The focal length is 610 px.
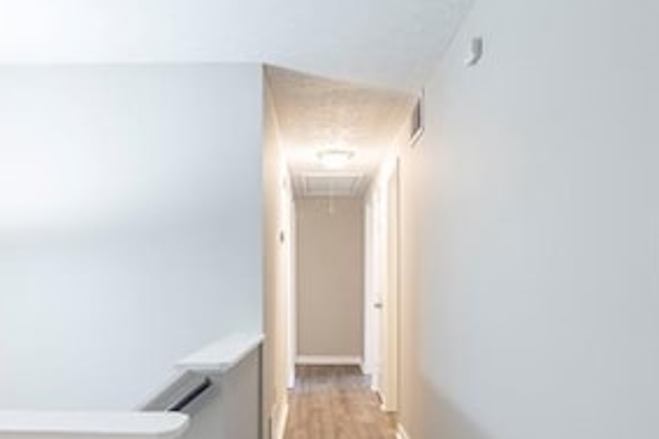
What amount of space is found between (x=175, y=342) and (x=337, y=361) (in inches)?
226

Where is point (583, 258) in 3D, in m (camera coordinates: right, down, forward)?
(0.61, 0.11, 1.52)

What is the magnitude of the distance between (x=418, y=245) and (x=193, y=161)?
1461 millimetres

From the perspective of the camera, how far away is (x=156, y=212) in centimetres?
333

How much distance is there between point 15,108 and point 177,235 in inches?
45.5

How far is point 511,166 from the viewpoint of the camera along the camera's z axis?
2.09m

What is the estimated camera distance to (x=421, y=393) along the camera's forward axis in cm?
369

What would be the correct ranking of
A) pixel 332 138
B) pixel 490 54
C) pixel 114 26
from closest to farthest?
1. pixel 490 54
2. pixel 114 26
3. pixel 332 138

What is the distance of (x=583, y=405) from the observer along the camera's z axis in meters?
1.48

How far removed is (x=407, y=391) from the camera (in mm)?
4237

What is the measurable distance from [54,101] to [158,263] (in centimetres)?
107

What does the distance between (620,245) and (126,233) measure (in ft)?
8.63

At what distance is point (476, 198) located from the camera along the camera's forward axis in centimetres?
251

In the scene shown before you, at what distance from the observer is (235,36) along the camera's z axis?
302 centimetres

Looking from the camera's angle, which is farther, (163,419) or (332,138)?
(332,138)

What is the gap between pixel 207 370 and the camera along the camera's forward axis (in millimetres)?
1910

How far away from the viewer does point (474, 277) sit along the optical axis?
2502mm

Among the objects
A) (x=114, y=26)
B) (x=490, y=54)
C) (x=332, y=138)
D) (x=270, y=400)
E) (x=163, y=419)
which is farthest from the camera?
(x=332, y=138)

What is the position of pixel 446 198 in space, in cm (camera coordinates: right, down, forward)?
(56, -9, 306)

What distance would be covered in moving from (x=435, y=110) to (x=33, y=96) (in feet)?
7.27

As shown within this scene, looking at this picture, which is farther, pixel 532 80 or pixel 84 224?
pixel 84 224

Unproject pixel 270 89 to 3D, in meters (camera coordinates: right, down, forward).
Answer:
(-0.38, -0.77, 3.82)

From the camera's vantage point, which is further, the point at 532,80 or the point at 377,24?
the point at 377,24
